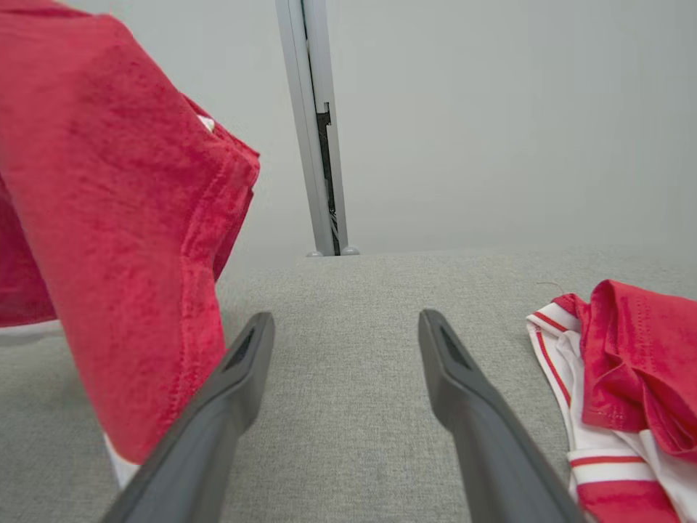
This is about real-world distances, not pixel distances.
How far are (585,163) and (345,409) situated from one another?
618 mm

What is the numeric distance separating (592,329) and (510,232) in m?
0.500

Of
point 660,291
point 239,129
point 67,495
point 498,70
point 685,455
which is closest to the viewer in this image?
point 685,455

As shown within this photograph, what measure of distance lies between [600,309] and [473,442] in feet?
0.644

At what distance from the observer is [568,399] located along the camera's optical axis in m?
0.200

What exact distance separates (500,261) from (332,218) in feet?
1.265

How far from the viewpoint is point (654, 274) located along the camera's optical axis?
33.0 cm

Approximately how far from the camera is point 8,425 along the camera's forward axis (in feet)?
0.691

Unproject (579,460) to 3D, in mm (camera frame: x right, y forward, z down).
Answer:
(109, 161, 94)

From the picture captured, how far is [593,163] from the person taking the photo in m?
0.609

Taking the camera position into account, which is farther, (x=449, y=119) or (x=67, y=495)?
(x=449, y=119)

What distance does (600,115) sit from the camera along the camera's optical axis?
579 millimetres

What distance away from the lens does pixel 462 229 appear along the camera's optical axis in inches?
26.77

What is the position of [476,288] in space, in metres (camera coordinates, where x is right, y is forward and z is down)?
(0.113, 0.319, 0.024)

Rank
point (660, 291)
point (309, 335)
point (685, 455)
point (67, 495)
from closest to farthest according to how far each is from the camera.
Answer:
1. point (685, 455)
2. point (67, 495)
3. point (309, 335)
4. point (660, 291)

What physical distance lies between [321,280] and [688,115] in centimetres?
64.5

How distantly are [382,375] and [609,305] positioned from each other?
0.467ft

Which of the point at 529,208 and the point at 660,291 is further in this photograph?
the point at 529,208

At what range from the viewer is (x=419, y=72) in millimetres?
577

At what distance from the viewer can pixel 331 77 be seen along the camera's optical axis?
589mm

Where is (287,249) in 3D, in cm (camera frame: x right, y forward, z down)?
(-12.1, 71.5, -2.4)

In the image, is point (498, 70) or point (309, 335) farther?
point (498, 70)

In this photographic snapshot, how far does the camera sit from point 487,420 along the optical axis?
0.068 metres
